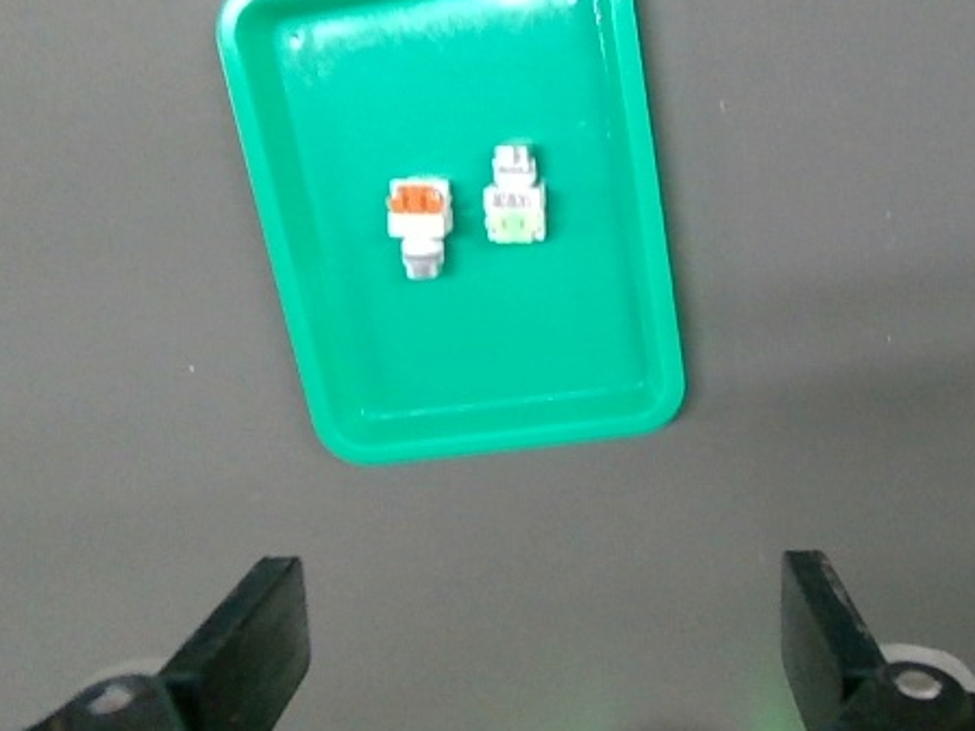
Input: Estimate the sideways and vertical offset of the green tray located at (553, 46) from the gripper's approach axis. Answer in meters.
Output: 0.021 m left, 0.188 m up
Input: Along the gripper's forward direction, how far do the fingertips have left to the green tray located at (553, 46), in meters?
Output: approx. 0.400 m
